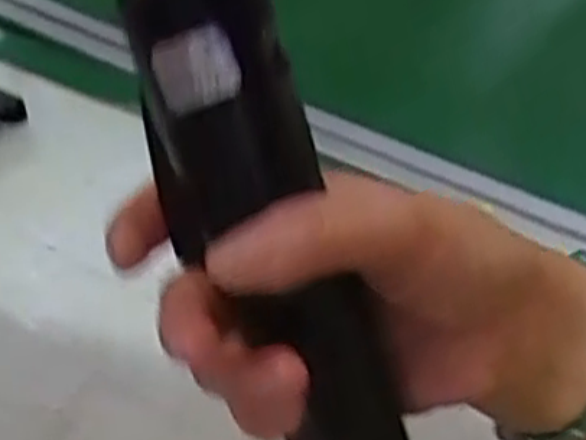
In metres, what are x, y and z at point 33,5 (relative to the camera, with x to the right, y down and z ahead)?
(-0.163, -0.135, 0.646)

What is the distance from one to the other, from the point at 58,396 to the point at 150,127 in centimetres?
17.4

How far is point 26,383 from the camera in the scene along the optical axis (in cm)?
42.2

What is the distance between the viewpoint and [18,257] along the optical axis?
0.483 meters

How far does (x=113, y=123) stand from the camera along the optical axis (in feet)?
1.889

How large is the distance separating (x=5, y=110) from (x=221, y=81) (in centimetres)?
34.8

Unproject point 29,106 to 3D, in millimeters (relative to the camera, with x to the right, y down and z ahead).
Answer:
(-148, -64, 571)

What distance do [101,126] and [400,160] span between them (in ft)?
0.549

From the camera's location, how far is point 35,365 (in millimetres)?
433

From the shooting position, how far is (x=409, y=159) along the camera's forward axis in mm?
560

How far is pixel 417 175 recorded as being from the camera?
56.0cm

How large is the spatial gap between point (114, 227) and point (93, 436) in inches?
6.17

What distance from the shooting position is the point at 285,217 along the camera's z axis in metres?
0.258

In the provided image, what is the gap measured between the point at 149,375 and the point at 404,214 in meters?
0.201

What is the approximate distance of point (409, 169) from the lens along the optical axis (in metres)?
0.560

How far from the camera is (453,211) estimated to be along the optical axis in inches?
10.94

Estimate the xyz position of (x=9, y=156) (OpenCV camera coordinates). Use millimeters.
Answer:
(-152, -34, 544)

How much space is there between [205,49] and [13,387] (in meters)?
0.218
